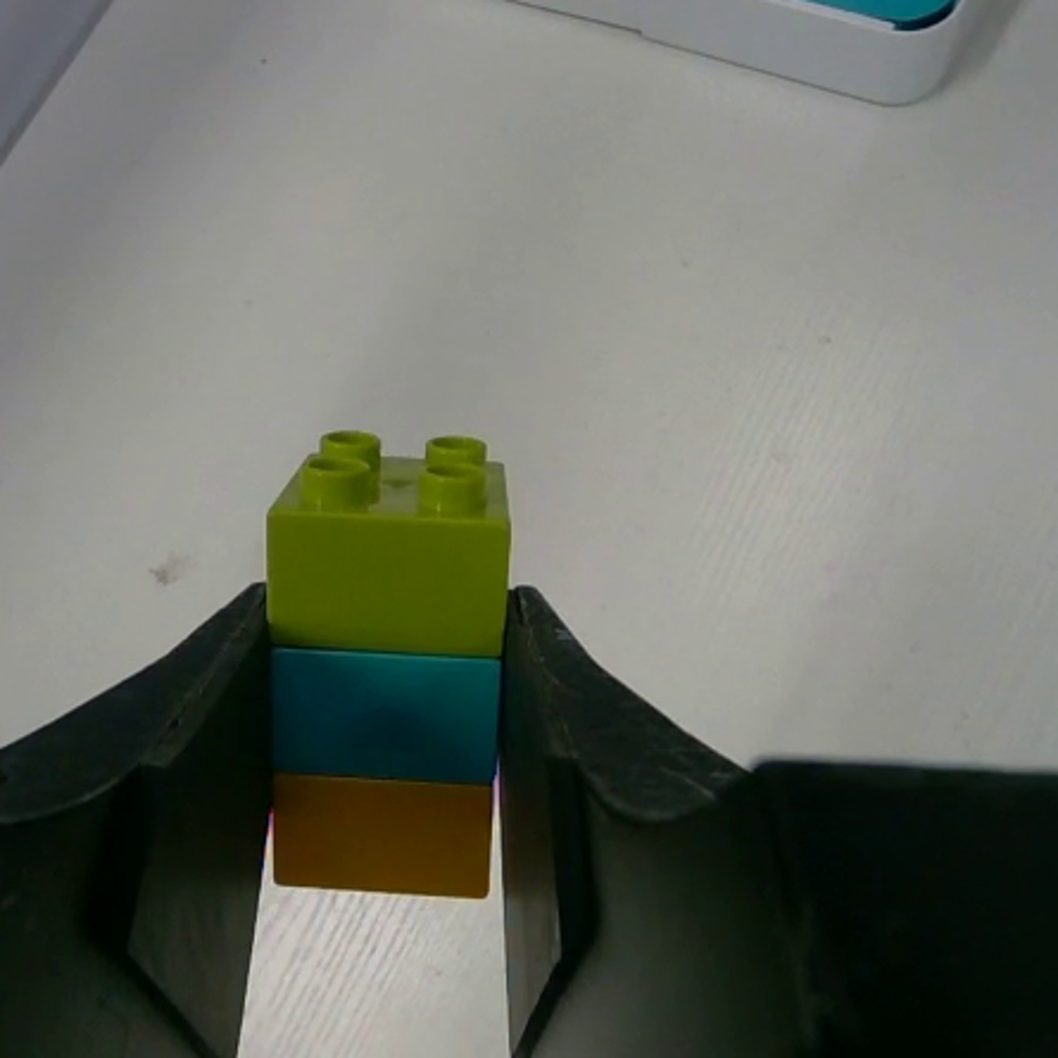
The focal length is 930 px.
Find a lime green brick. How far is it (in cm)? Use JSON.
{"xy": [386, 545], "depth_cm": 11.8}
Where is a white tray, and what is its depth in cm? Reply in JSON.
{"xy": [740, 17], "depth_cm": 39.7}
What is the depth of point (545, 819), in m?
0.077
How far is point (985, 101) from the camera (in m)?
0.383
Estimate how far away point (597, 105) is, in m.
0.440
